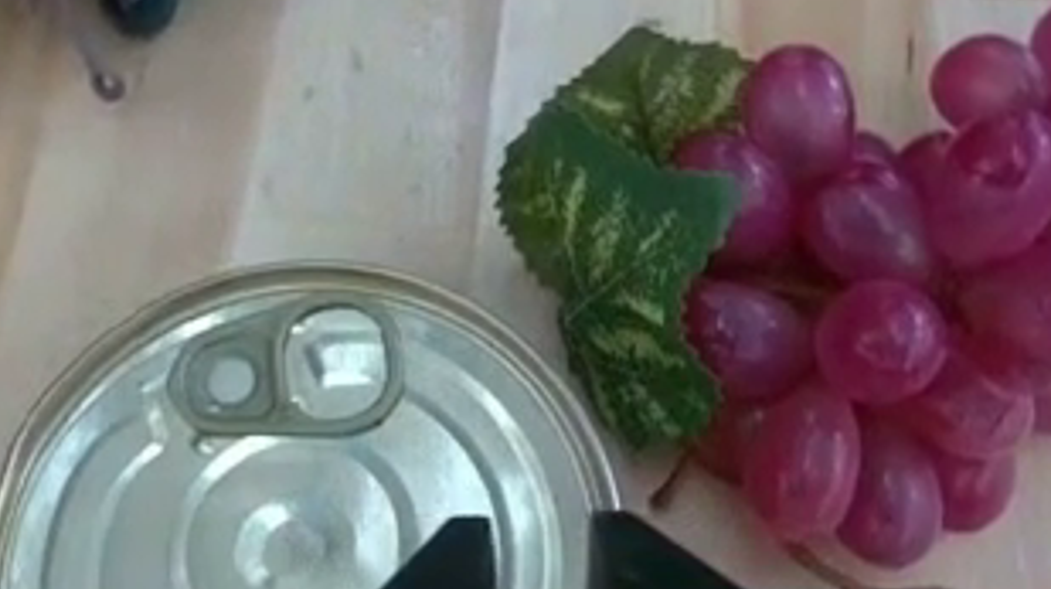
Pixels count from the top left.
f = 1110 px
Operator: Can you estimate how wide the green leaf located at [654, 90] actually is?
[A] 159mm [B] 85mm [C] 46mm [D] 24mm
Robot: D
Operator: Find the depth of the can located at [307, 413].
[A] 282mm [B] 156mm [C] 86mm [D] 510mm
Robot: B
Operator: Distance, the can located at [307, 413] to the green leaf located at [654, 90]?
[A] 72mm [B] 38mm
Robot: A
